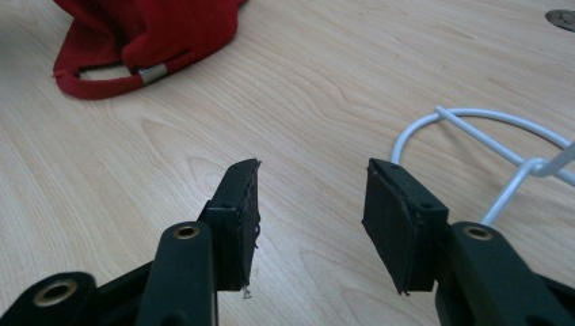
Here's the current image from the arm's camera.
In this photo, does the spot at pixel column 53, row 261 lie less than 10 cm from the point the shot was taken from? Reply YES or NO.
NO
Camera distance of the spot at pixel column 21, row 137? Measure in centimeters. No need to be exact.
approximately 21 cm
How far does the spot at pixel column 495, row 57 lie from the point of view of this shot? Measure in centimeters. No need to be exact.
approximately 27 cm
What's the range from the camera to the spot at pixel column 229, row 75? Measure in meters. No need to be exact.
approximately 0.25 m
